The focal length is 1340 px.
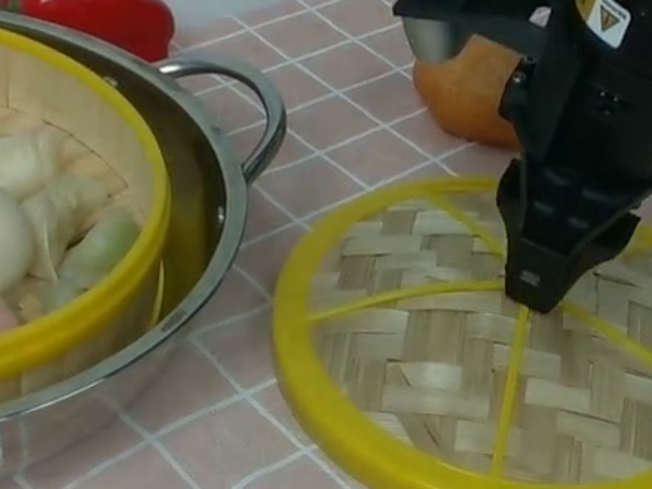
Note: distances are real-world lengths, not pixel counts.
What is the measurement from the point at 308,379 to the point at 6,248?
0.125 m

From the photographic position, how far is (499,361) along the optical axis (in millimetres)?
545

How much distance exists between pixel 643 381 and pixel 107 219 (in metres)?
0.230

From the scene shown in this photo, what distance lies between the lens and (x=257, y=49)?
2.530 feet

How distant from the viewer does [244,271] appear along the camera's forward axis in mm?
613

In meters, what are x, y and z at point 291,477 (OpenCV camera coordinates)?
(-0.013, 0.090, 0.517)

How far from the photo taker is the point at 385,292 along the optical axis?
0.574 m

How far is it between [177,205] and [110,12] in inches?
6.31

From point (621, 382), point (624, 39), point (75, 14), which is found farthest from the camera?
point (75, 14)

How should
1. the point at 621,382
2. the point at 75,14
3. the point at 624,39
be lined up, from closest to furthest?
the point at 624,39 < the point at 621,382 < the point at 75,14

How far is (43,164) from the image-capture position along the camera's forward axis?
574 mm

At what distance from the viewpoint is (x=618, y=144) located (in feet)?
1.579

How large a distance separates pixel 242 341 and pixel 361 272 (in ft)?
0.195

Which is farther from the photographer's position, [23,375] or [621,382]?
[621,382]

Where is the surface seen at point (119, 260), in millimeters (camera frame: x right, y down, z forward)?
(-81, 7, 540)

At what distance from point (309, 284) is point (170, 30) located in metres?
0.186

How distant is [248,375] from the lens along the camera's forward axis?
56.1cm

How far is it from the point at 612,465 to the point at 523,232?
9.8 cm

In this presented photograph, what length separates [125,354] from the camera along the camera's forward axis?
0.468 meters

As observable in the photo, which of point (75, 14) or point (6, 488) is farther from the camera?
point (75, 14)

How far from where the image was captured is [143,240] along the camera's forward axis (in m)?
0.515

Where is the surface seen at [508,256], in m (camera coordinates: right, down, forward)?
(0.074, 0.005, 0.541)

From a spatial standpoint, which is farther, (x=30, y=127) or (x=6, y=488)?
(x=30, y=127)
